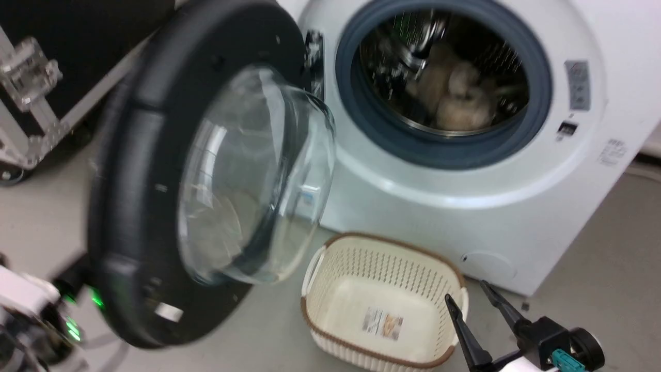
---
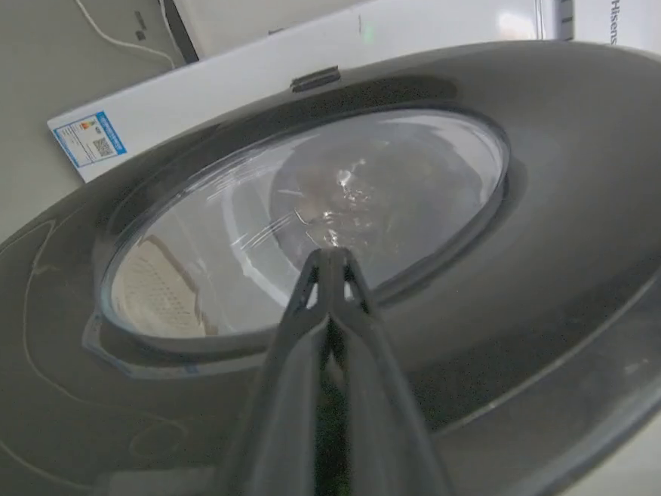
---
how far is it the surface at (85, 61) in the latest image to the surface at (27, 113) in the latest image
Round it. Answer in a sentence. A string stretched from the surface at (85, 61) in the latest image to the surface at (27, 113) in the latest image would measure 0.17 meters.
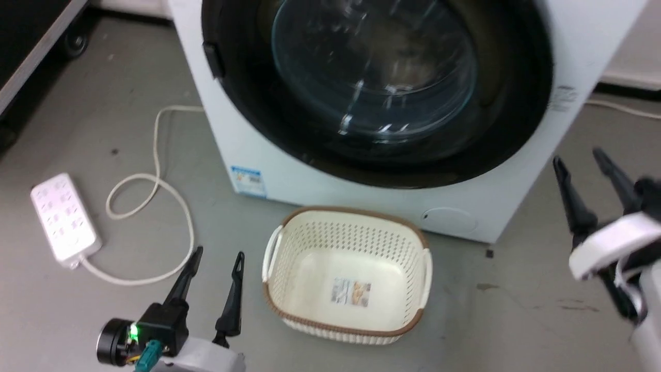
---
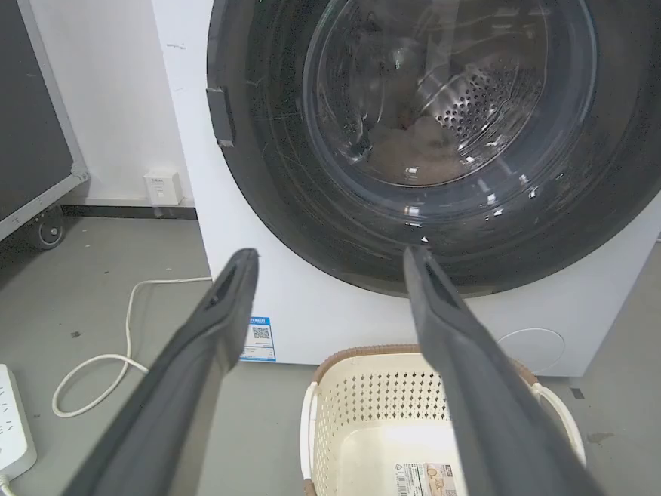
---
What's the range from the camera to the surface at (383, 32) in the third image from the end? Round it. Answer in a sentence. The surface at (383, 32) in the third image from the end is at a depth of 0.55 meters.
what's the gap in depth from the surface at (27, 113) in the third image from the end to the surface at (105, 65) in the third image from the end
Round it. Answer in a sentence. The depth of the surface at (105, 65) in the third image from the end exceeds that of the surface at (27, 113) in the third image from the end by 0.15 meters.
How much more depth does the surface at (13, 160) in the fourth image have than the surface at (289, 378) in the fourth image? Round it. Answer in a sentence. Subtracting the depth of the surface at (289, 378) in the fourth image from that of the surface at (13, 160) in the fourth image gives 0.20 meters.
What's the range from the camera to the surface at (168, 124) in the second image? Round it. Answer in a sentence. Relative to the camera, the surface at (168, 124) in the second image sits at a depth of 0.61 meters.
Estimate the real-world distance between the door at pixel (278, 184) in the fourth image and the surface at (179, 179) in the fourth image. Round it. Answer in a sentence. The segment joining the door at pixel (278, 184) in the fourth image and the surface at (179, 179) in the fourth image has a length of 0.79 meters.
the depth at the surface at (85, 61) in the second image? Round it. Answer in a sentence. Relative to the camera, the surface at (85, 61) in the second image sits at a depth of 0.66 meters.
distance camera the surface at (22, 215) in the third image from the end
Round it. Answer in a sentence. The camera sees the surface at (22, 215) in the third image from the end at a depth of 0.54 meters.
